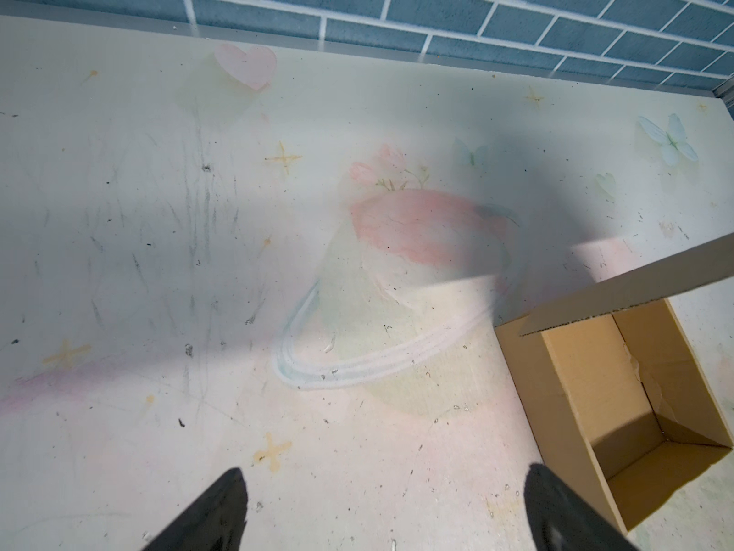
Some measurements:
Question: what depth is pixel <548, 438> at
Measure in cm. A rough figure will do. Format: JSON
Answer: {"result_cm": 24}

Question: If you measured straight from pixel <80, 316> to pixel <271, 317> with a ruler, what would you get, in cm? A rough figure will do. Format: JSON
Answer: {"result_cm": 12}

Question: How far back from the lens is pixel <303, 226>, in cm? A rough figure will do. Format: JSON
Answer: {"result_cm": 26}

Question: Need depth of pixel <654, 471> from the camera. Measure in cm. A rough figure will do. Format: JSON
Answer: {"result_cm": 24}

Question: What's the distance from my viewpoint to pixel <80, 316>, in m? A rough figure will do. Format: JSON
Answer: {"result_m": 0.21}

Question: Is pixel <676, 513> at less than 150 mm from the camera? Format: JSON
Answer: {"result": false}

